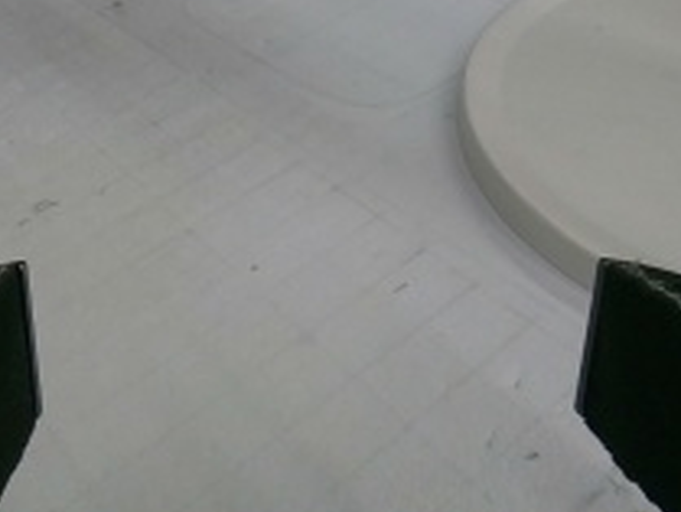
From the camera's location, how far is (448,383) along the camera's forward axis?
0.187 m

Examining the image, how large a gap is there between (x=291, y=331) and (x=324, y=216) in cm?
4.7

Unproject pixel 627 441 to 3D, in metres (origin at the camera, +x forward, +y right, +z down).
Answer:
(0.100, 0.038, 0.025)

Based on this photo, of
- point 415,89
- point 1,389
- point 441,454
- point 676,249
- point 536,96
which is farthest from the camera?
point 415,89

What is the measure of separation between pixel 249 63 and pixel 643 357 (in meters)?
0.234

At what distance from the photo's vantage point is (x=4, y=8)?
345mm

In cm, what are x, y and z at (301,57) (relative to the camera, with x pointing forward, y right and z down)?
(29.8, -1.7, -8.3)

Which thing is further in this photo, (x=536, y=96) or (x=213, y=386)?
(x=536, y=96)

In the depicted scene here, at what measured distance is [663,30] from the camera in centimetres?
27.1

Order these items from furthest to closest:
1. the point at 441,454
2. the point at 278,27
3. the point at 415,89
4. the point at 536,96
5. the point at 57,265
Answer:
the point at 278,27, the point at 415,89, the point at 536,96, the point at 57,265, the point at 441,454

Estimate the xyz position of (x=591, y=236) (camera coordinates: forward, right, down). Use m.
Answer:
(0.204, 0.067, -0.005)

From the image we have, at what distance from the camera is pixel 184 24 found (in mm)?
322

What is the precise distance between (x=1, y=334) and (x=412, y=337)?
0.128 m

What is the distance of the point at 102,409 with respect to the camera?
0.182 meters

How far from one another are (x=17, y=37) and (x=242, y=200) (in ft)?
0.563

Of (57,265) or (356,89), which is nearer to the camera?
(57,265)

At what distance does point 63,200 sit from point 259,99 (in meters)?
0.086

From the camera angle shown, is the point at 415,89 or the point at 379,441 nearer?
the point at 379,441

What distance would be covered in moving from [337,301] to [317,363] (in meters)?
0.022

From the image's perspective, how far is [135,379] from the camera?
188 mm

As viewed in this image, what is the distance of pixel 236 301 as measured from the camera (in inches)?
8.15

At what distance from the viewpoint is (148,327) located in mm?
201

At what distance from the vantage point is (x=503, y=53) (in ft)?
0.887
